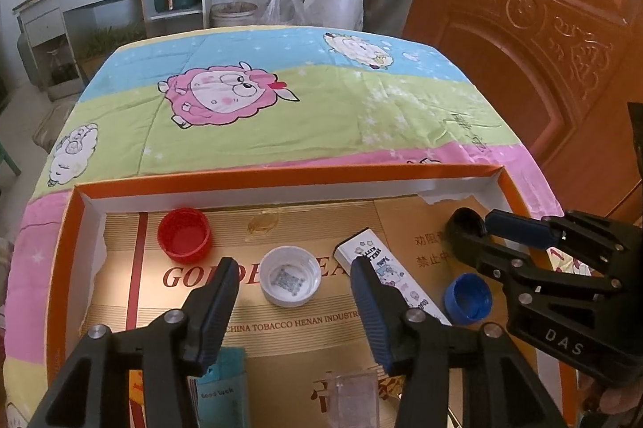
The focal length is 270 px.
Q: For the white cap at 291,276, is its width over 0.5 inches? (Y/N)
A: Y
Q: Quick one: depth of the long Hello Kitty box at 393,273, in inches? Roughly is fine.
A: 5 inches
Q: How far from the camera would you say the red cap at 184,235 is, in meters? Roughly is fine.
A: 0.14 meters
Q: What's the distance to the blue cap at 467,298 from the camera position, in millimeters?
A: 129 millimeters
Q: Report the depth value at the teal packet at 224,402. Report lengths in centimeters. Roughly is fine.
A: 9 centimeters
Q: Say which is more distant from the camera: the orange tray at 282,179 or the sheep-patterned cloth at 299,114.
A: the sheep-patterned cloth
